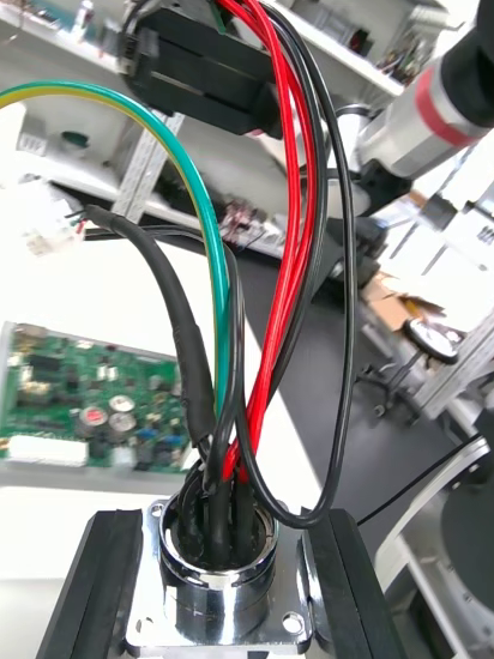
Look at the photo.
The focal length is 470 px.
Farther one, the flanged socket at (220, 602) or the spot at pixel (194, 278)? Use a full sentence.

Comparing the spot at pixel (194, 278) and the flanged socket at (220, 602), the more distant object is the spot at pixel (194, 278).

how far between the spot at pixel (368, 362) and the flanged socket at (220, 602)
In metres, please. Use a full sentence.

The Euclidean distance from the spot at pixel (368, 362) to the flanged socket at (220, 602) measures 2.859 m.

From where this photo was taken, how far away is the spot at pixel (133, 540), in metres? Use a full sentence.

From the lens, the spot at pixel (133, 540) is about 0.101 m away.

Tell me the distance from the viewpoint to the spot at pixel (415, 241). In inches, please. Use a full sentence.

The spot at pixel (415, 241) appears at a camera distance of 132.8 in.

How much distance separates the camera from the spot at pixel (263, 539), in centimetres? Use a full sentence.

Looking through the camera, the spot at pixel (263, 539) is about 10.2 cm away.

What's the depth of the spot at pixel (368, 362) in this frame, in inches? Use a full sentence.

Measured from the camera, the spot at pixel (368, 362) is 112.3 in away.

